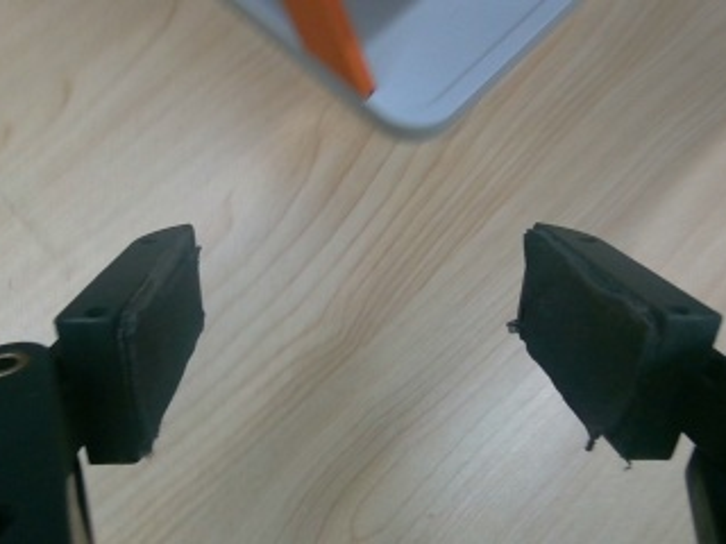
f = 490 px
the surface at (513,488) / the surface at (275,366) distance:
9.7 centimeters.
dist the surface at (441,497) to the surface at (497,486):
2.1 centimeters.
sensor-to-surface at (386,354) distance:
19.1 centimeters.
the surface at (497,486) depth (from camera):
18.0 centimeters.
